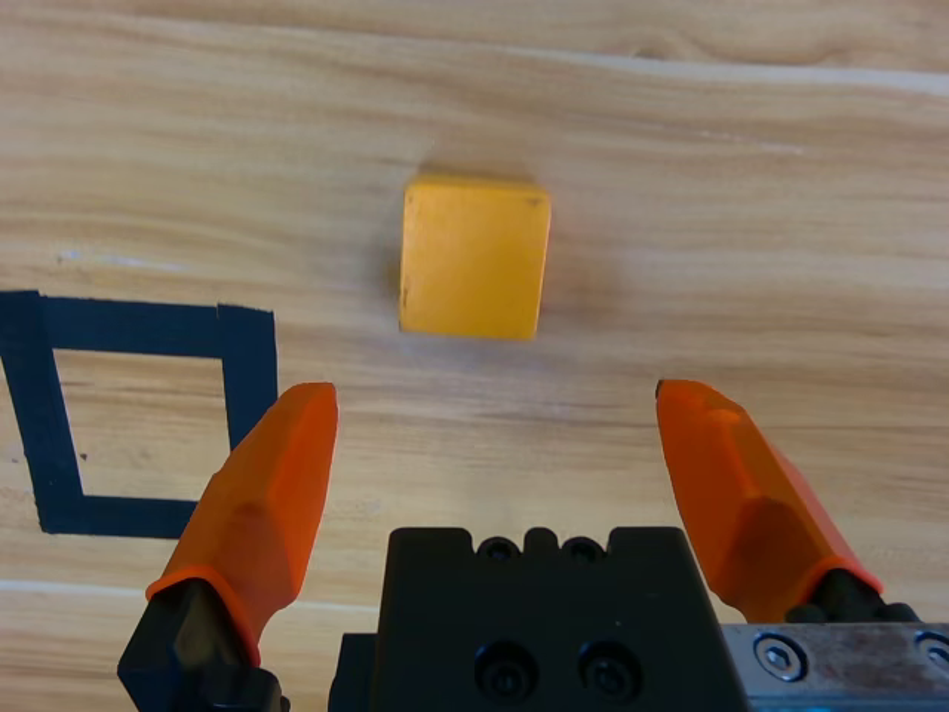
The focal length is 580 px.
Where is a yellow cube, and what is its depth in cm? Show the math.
Location: (472, 233)
Edge pixels: (468, 336), (479, 180)
Size in the image = sqrt((479 - 468)^2 + (336 - 180)^2) = 156 px
Physical size ≈ 4.2 cm
Depth = focal length * physical size / size in the image = 580 * 4.2 / 156 = 15.6 cm
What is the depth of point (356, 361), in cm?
20.8
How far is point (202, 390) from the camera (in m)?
0.214
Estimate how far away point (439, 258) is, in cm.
15.5
